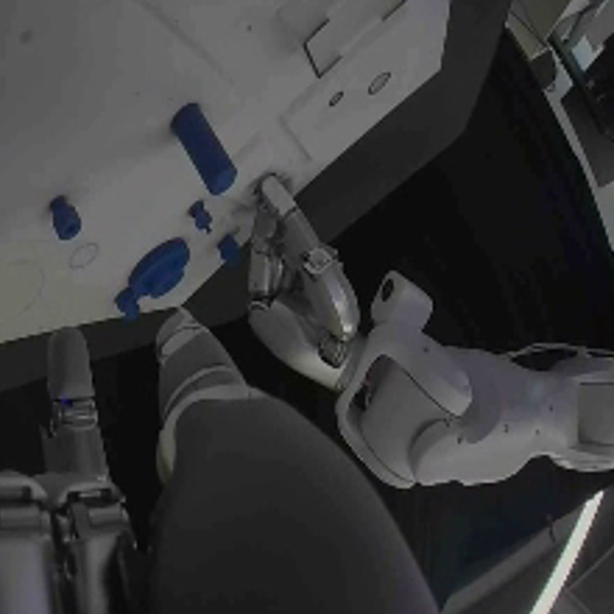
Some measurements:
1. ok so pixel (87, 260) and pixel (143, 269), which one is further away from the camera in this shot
pixel (143, 269)
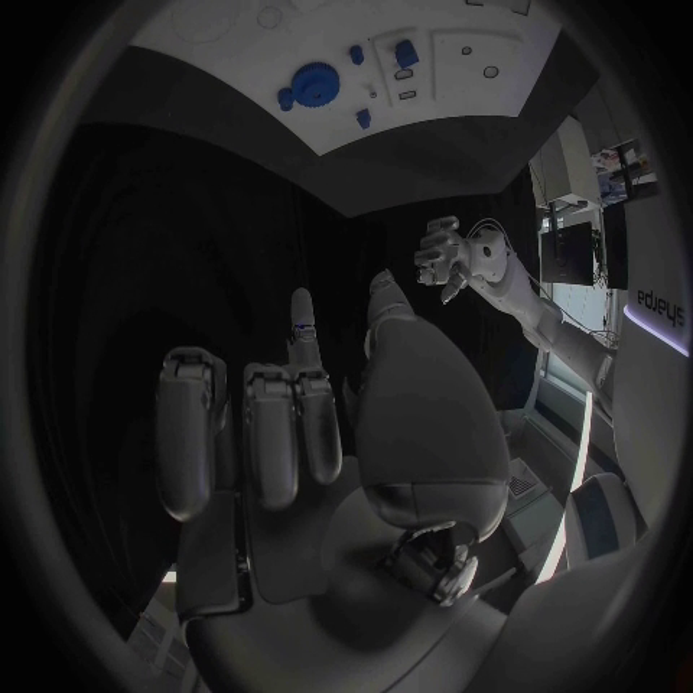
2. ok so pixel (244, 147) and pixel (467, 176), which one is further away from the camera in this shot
pixel (467, 176)
